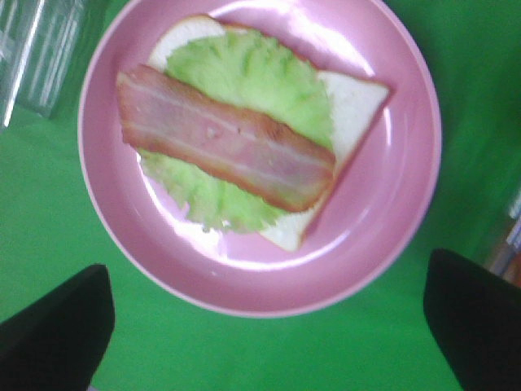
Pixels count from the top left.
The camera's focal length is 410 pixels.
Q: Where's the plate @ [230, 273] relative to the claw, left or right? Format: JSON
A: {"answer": "left"}
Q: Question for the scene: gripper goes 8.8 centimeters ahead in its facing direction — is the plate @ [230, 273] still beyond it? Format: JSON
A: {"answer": true}
